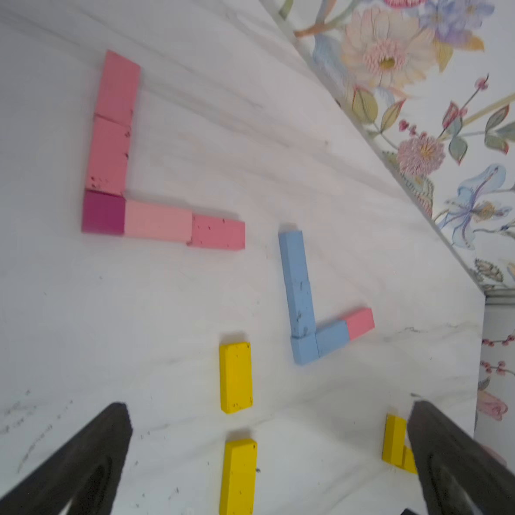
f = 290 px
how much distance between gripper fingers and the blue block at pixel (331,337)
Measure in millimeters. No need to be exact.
296 mm

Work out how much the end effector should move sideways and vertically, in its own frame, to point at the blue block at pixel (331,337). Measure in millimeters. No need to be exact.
right 78 mm / down 172 mm

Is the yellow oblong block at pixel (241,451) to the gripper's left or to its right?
left

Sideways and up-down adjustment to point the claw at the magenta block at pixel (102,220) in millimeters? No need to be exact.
left 136 mm / up 4 mm

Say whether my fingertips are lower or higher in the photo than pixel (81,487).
higher

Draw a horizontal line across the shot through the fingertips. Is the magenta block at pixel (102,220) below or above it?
above

